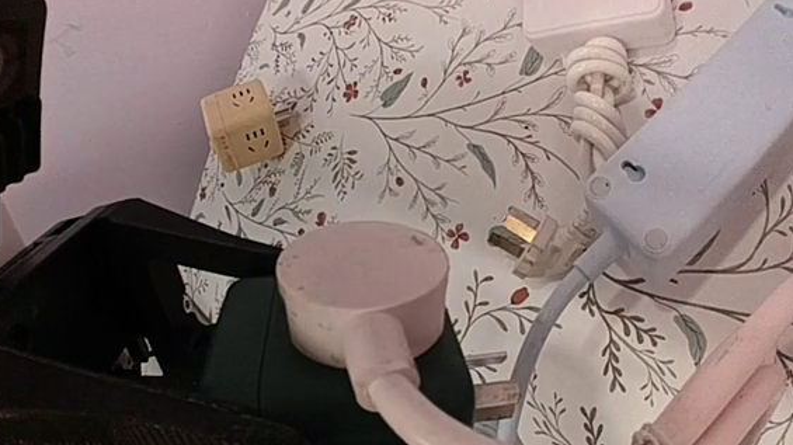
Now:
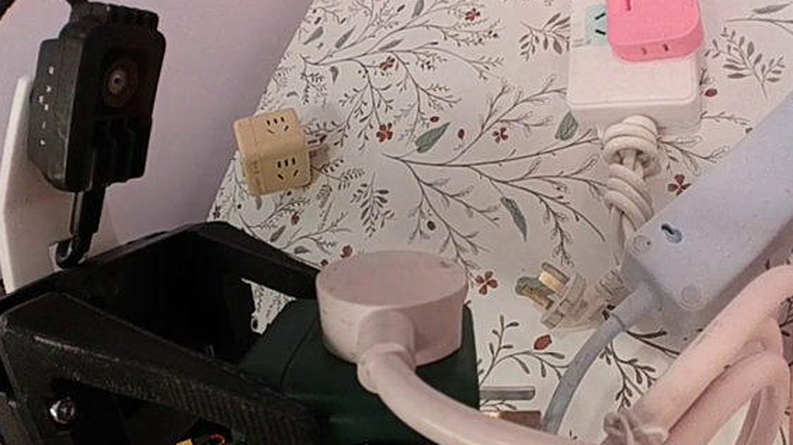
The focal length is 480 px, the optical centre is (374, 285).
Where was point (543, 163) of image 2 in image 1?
[509, 102]
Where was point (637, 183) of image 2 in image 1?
[607, 110]
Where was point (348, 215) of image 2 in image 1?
[321, 180]
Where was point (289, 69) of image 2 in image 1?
[261, 42]
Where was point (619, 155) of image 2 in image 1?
[585, 81]
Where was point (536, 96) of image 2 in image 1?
[498, 33]
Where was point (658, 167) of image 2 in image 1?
[633, 93]
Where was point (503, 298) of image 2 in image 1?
[475, 251]
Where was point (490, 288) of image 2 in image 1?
[462, 242]
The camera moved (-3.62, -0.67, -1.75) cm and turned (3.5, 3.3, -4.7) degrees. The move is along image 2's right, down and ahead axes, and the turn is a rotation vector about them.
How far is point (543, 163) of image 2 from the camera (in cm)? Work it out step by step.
In image 1: (509, 102)
Lens distortion: too large to triangulate
Depth ≈ 28.4 cm
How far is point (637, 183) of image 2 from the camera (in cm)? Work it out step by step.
In image 1: (607, 110)
Lens distortion: too large to triangulate
Depth ≈ 21.7 cm
